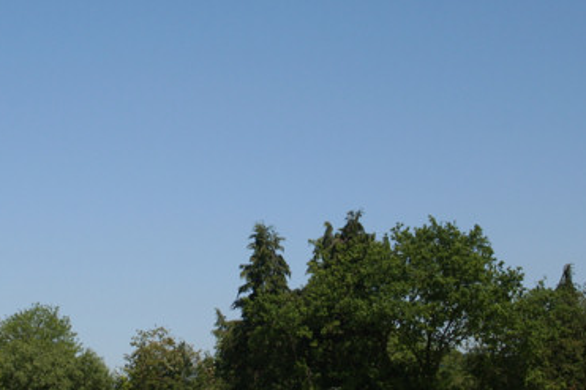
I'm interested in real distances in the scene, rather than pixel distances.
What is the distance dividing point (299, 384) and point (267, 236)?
14678 mm

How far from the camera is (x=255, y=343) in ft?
212

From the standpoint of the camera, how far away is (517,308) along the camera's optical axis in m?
61.3

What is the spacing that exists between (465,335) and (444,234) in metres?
5.70

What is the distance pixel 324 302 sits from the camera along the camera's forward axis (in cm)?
6300

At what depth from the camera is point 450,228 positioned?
63033 millimetres

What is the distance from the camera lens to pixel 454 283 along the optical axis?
199ft

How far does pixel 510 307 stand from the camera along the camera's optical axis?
60.5 m

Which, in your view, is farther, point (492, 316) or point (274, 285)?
point (274, 285)

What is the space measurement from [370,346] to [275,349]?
5.97 m

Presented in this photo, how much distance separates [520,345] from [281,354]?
1369 centimetres

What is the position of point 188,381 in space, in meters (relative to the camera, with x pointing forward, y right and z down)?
(74.23, -6.93, 12.40)

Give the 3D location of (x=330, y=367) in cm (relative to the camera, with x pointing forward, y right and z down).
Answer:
(6455, 218, 991)

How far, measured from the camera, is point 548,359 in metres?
67.2

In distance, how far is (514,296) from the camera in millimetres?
61928

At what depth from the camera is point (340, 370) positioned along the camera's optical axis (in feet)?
210

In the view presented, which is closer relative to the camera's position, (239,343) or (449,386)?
(449,386)

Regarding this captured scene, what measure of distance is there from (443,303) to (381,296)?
334cm

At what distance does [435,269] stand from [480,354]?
670 centimetres

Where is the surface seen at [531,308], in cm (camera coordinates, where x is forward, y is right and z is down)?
(6156, 1296, 620)
